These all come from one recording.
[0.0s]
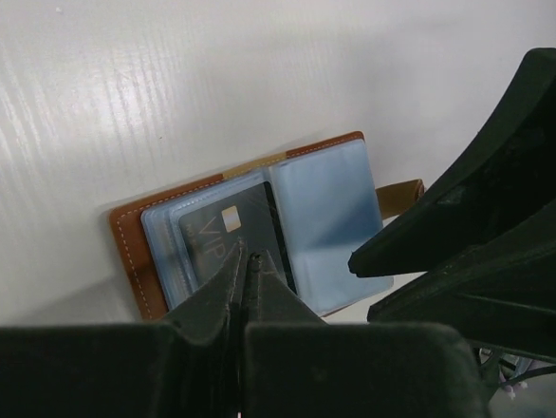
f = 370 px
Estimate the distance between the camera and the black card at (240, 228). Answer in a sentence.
The depth of the black card at (240, 228) is 17.9 cm.
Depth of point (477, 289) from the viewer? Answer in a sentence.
By my estimate, point (477, 289) is 13.6 cm from the camera.
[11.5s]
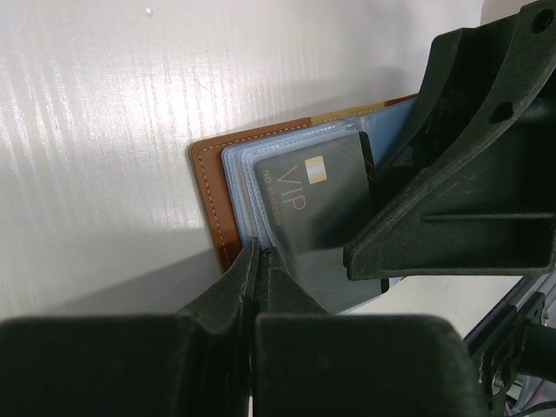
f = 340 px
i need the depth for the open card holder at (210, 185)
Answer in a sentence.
Relative to the camera, the open card holder at (210, 185) sits at a depth of 13.8 cm.
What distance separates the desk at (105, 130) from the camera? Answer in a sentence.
The range from the camera to the desk at (105, 130) is 11.5 cm.
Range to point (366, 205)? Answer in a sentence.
Along the camera's viewing axis, point (366, 205) is 15.9 cm out.
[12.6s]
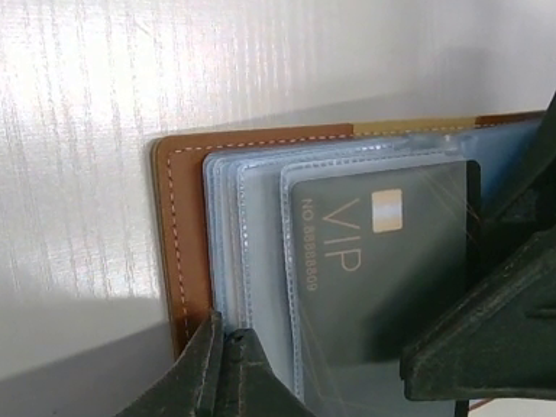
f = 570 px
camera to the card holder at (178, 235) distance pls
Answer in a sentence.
The estimated depth of the card holder at (178, 235) from the camera is 13.9 cm.
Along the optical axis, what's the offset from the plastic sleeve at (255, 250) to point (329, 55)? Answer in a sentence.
The distance from the camera to point (329, 55) minus the distance to the plastic sleeve at (255, 250) comes out to 3.6 cm.
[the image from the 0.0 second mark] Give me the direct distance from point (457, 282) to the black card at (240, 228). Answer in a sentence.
The distance separating point (457, 282) and the black card at (240, 228) is roughly 9.6 cm.
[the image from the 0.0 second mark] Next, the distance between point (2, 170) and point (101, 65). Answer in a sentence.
Measured point to point, point (2, 170) and point (101, 65) are 5.5 cm apart.
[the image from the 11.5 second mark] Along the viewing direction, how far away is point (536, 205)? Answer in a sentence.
Point (536, 205) sits 12.9 cm from the camera.
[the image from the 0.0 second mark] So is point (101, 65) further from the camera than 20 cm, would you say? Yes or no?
no
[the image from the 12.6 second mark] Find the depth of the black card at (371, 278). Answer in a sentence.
Seen from the camera, the black card at (371, 278) lies at a depth of 15.1 cm.
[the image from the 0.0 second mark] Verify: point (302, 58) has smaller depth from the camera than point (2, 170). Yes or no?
no
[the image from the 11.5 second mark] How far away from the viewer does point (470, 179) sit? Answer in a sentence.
Measured from the camera, point (470, 179) is 13.0 cm away.
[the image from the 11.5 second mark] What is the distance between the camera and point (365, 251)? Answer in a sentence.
Relative to the camera, point (365, 251) sits at a depth of 13.2 cm.
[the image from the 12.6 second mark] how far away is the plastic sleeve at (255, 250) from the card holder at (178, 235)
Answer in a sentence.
The actual distance between the card holder at (178, 235) and the plastic sleeve at (255, 250) is close to 1.9 cm.
